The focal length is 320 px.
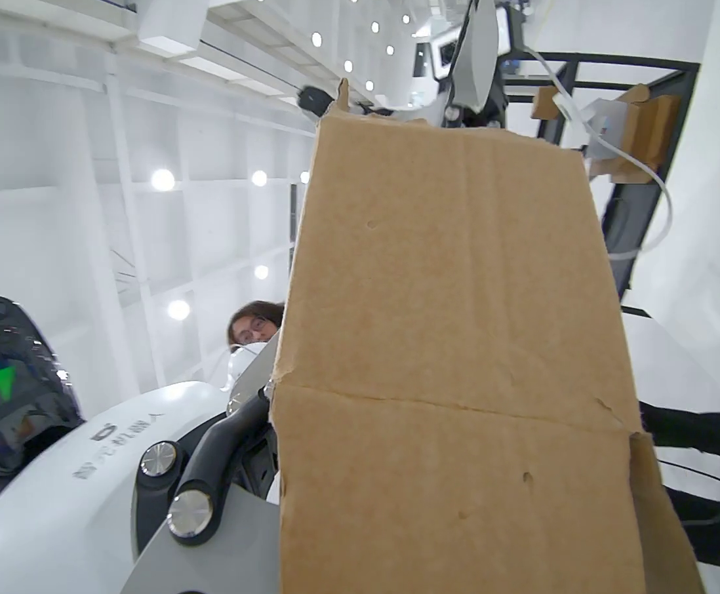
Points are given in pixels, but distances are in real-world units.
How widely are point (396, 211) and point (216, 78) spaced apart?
147.93 inches

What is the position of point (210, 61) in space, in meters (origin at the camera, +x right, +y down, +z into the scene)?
(-1.263, -1.990, 2.462)

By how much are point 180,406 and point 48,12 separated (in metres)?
2.872

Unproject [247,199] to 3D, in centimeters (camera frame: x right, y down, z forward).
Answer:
(-136.5, -115.2, 359.1)

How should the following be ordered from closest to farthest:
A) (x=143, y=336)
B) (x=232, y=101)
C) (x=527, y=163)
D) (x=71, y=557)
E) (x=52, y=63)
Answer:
(x=527, y=163)
(x=71, y=557)
(x=52, y=63)
(x=143, y=336)
(x=232, y=101)

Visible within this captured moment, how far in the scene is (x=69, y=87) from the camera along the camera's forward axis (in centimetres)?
181.1

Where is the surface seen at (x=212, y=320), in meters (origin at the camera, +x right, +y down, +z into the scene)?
(-1.663, 0.253, 3.340)

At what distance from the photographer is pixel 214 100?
298.2cm

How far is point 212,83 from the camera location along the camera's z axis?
2813 millimetres

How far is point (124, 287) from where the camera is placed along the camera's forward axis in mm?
2338

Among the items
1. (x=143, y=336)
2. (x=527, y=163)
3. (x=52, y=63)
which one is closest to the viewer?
(x=527, y=163)

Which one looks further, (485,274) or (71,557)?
(71,557)

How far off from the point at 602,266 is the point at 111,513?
0.288 metres

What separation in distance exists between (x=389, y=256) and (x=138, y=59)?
3275 mm

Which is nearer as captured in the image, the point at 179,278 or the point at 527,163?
the point at 527,163

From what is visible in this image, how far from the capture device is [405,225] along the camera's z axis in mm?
70

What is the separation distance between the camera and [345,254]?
67 millimetres

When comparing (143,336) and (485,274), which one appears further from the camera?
(143,336)

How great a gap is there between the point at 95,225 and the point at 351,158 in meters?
2.730

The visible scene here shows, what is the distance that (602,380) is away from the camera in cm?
6.2

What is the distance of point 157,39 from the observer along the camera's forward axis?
1.969 meters

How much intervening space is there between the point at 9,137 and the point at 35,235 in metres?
0.622

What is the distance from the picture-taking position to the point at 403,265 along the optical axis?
0.221 ft
